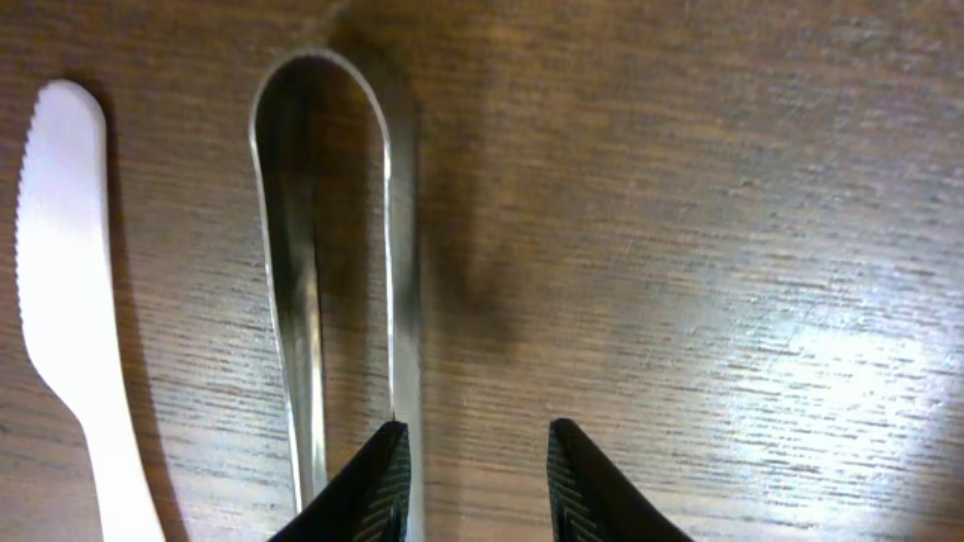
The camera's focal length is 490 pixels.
Is the white knife found on the right side of the jaws from the camera's view? Answer yes or no. no
How far must you still advance to be level with the white knife? No need to be exact. around 1 inch
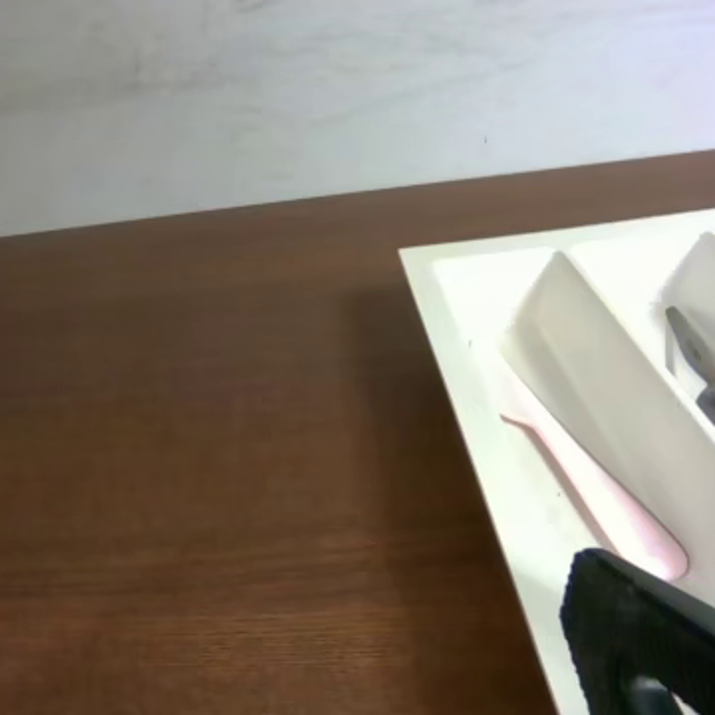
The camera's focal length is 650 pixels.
Is the pink utensil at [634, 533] found on the right side of the jaws from the camera's view? Answer yes or no. yes
How far must you still advance to be level with the pink utensil? No need to be exact. around 6 inches
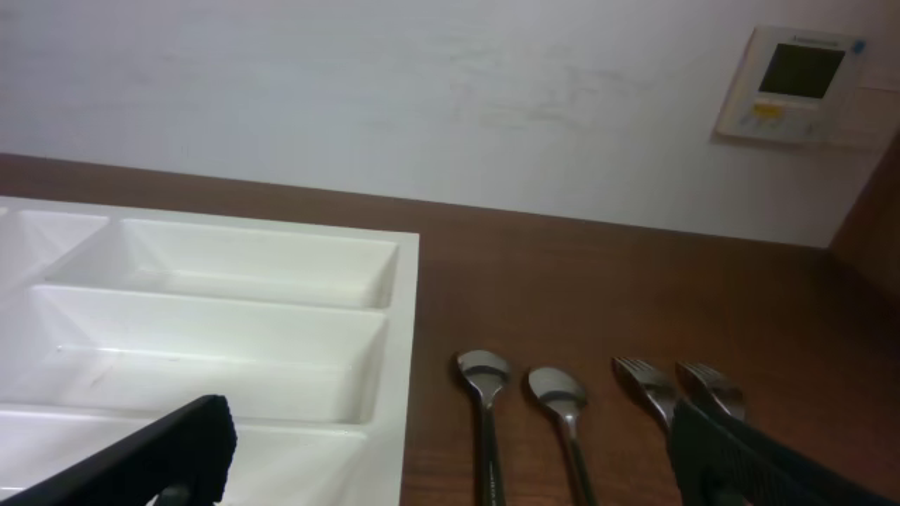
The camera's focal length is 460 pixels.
Is the tray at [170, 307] found on the right side of the jaws from the camera's view? Answer yes or no. no
How far must you still advance to be level with the tray? No need to be exact. around 8 inches
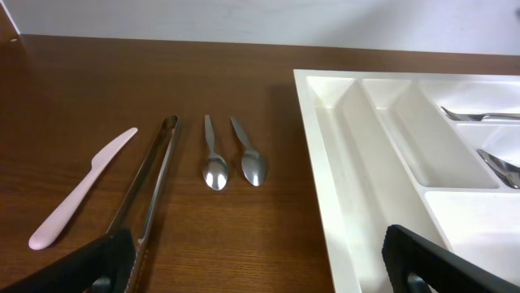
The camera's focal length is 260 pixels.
Is the pale plastic knife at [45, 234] found on the right side of the jaws from the camera's view? Answer yes or no. no
How far must you still advance to be level with the tray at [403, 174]? No need to be exact. around 6 inches
